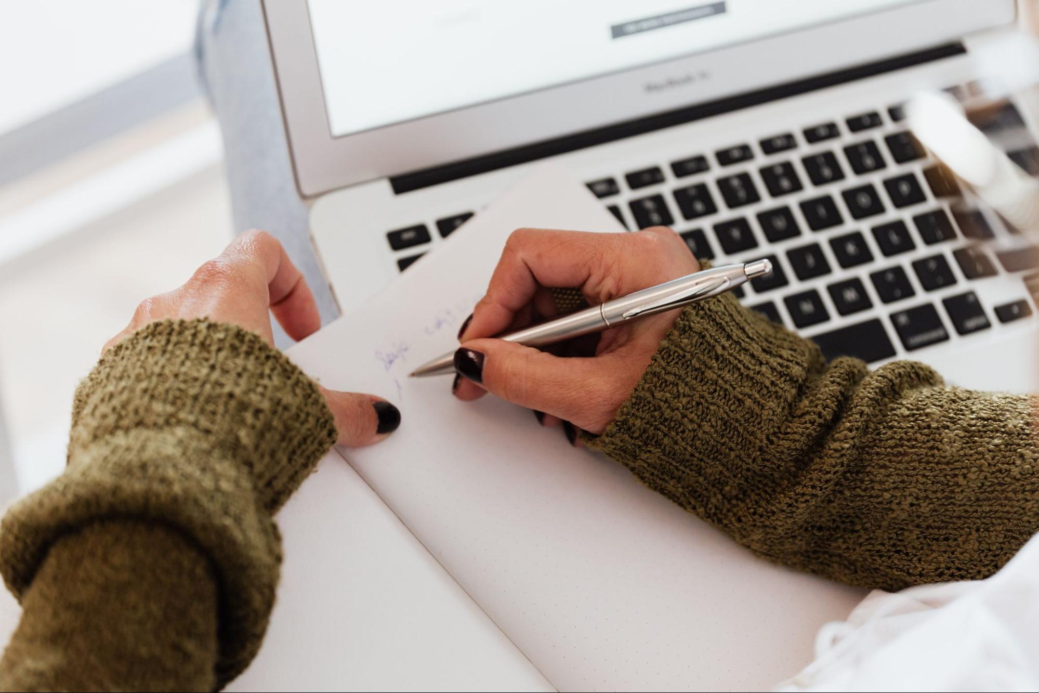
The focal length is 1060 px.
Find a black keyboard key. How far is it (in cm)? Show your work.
Pixel: (857, 342)
Endpoints: (813, 341), (891, 341)
Size in pixels = 891 - 813 = 78 px
Physical size: about 3.3 cm
Distance = focal length * physical size / size in pixels = 1060 * 3.3 / 78 = 44.8 cm
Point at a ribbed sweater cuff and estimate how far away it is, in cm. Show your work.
Pixel: (711, 406)
Endpoints: (653, 487), (767, 321)
Size in pixels = sqrt((767 - 653)^2 + (487 - 321)^2) = 201 px
Physical size: about 7.3 cm
Distance = focal length * physical size / size in pixels = 1060 * 7.3 / 201 = 38.5 cm
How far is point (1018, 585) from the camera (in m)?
0.33
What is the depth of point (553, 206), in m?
0.45
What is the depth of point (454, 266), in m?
0.43
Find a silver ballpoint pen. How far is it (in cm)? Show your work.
Pixel: (622, 310)
Endpoints: (410, 375), (769, 263)
Size in pixels = sqrt((769 - 410)^2 + (375 - 263)^2) = 376 px
Physical size: about 13.4 cm
Distance = focal length * physical size / size in pixels = 1060 * 13.4 / 376 = 37.8 cm
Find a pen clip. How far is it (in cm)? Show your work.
Pixel: (679, 298)
Endpoints: (621, 317), (728, 280)
Size in pixels = sqrt((728 - 621)^2 + (317 - 280)^2) = 113 px
Physical size: about 4.0 cm
Distance = focal length * physical size / size in pixels = 1060 * 4.0 / 113 = 37.5 cm
